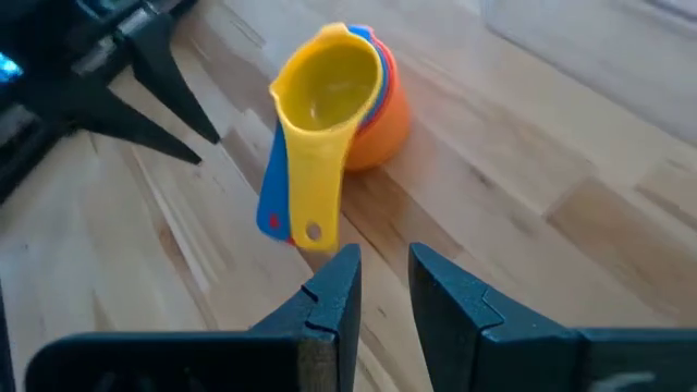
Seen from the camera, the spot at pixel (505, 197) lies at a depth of 0.221 m.
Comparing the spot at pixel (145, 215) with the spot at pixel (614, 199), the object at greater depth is the spot at pixel (145, 215).
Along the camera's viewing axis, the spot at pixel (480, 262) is 0.216 m out.
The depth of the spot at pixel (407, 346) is 0.218 m.
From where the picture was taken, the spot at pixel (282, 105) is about 0.232 m away.
